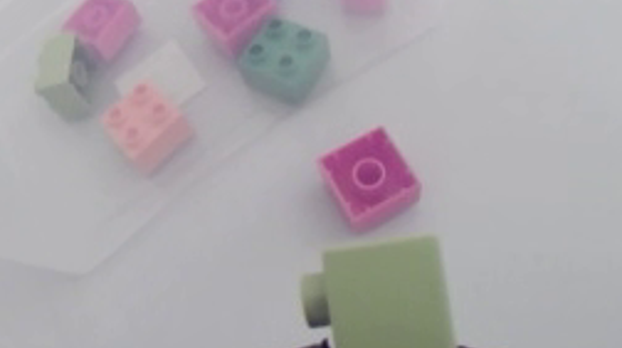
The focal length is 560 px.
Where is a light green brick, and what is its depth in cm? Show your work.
Location: (386, 336)
Opposite edges: (332, 347), (452, 329)
Size in pixels = √((452 − 332)² + (347 − 329)²) = 121 px
Actual size ≈ 2.0 cm
Distance = focal length × actual size ÷ size in pixels = 560 × 2.0 ÷ 121 = 9.3 cm
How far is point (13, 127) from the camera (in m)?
0.132
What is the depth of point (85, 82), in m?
0.143
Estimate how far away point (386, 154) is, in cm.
23.6
